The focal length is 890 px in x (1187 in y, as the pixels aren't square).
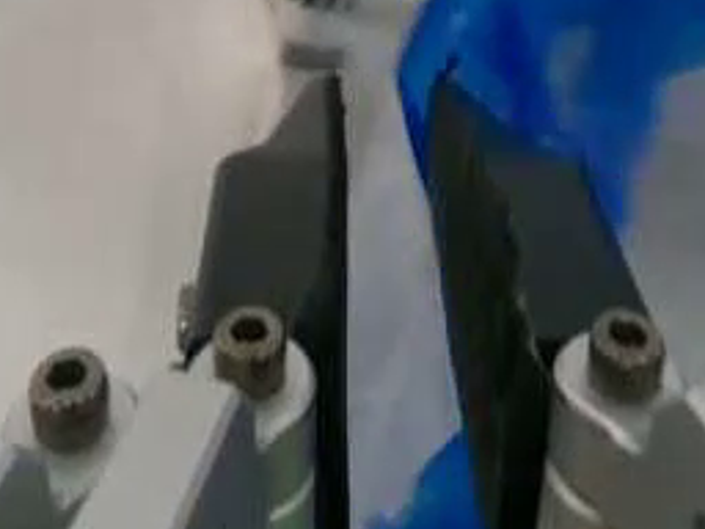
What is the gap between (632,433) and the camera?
0.085 meters

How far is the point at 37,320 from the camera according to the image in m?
0.428

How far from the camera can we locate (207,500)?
0.075 m

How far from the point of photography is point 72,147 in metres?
0.386

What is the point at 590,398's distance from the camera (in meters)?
0.087

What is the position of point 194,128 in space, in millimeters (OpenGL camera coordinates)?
(-75, 49, -418)

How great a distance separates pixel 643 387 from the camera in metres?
0.088

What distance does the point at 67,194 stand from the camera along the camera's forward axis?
15.64 inches

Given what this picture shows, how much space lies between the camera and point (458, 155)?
0.122m

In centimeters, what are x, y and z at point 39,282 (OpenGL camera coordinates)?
(-14.6, -0.6, -41.5)

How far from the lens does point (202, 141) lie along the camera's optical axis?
16.75 inches
